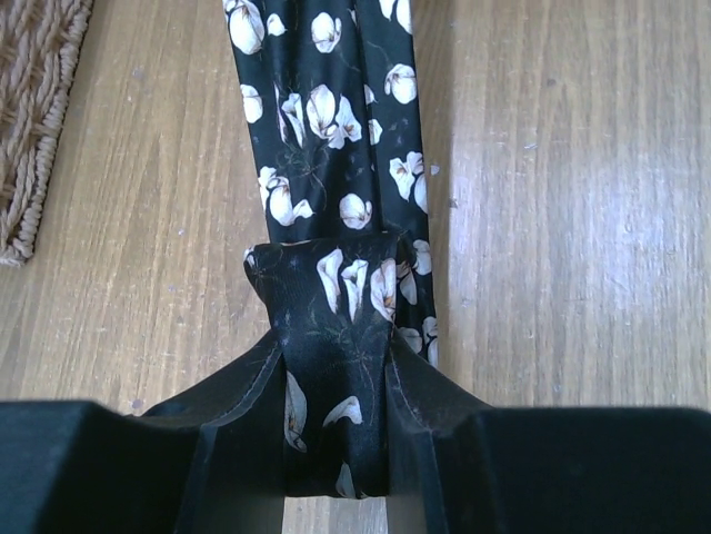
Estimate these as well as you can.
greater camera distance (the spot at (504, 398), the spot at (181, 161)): spot at (181, 161)
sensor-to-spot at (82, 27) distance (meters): 0.276
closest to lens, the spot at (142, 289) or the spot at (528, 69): spot at (528, 69)
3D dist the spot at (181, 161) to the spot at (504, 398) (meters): 0.198
